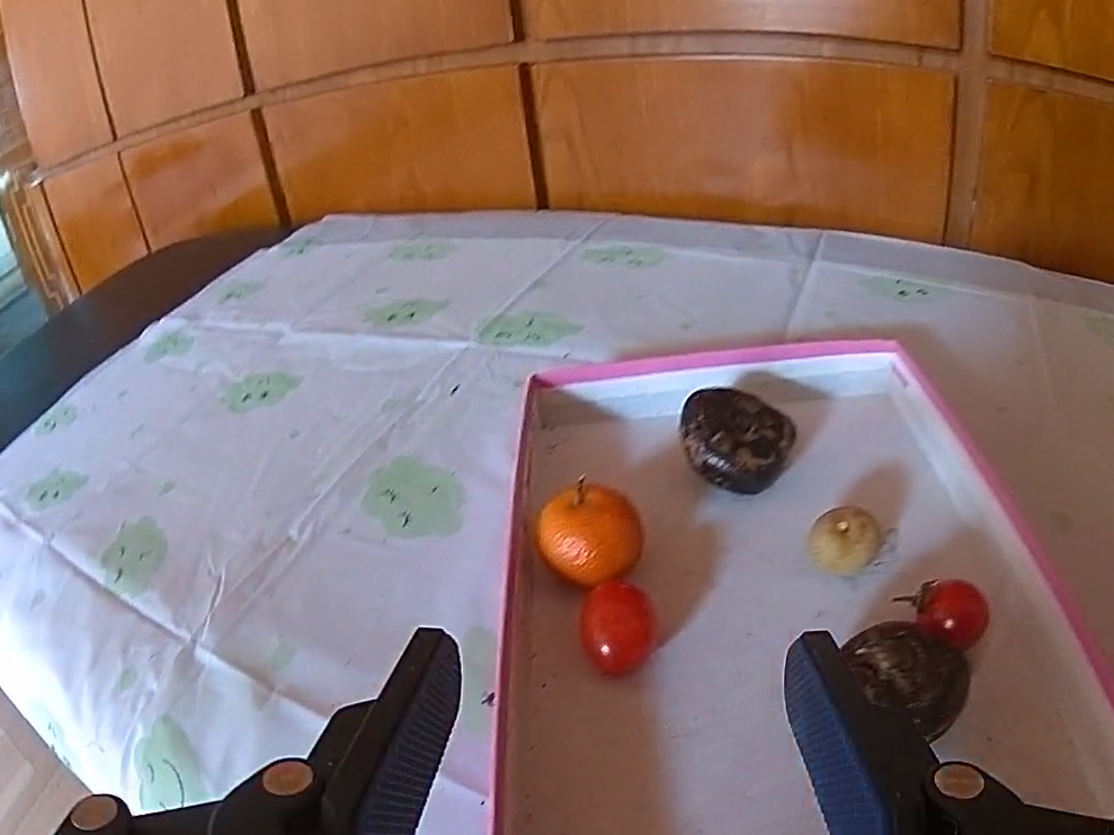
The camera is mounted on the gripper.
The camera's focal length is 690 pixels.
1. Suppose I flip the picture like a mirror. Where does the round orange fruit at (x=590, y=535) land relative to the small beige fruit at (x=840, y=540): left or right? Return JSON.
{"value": "right"}
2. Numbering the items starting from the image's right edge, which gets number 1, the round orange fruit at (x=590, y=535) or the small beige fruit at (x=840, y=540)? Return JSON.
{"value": "the small beige fruit"}
